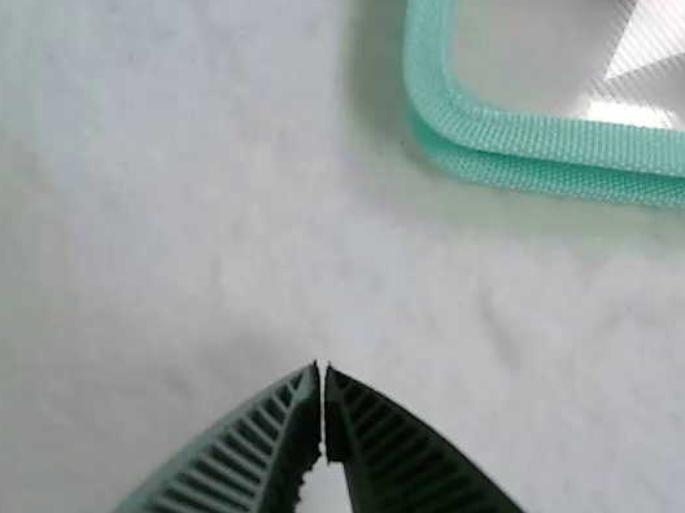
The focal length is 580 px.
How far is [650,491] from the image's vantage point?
0.525 feet

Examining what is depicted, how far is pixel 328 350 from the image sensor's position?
0.557 feet

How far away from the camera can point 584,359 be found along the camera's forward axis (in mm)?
168

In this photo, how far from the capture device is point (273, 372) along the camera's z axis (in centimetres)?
16.9

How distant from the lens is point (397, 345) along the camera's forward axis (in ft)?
0.55

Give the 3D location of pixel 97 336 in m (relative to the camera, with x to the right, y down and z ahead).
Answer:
(-0.070, 0.023, 0.169)

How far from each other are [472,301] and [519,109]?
0.06 meters

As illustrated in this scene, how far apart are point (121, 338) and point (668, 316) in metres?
0.16

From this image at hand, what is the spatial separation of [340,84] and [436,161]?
0.04 m

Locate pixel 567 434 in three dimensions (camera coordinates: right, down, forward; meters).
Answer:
(0.064, 0.051, 0.165)

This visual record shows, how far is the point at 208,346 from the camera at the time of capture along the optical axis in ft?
0.55

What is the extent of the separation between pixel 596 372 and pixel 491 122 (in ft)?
0.26

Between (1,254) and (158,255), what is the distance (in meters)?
0.05

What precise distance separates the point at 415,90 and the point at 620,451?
11.9cm

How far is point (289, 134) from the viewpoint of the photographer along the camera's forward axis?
18.1 centimetres

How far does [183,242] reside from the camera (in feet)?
0.57

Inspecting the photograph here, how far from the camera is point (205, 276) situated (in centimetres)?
17.2

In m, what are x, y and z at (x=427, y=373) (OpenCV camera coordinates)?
(0.024, 0.034, 0.166)
